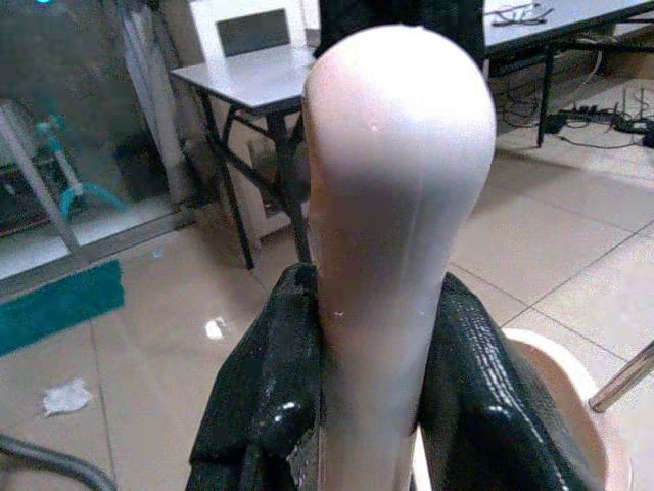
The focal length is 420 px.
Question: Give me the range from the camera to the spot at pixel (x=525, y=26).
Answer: About 89.0 cm from the camera.

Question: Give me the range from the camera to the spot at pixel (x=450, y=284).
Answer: About 7.1 cm from the camera.

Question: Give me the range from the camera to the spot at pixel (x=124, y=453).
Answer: About 89.9 cm from the camera.

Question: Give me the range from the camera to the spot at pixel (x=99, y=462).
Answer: About 89.5 cm from the camera.

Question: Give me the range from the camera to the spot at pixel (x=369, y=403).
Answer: About 7.0 cm from the camera.

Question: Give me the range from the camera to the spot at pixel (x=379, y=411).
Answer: About 7.1 cm from the camera.

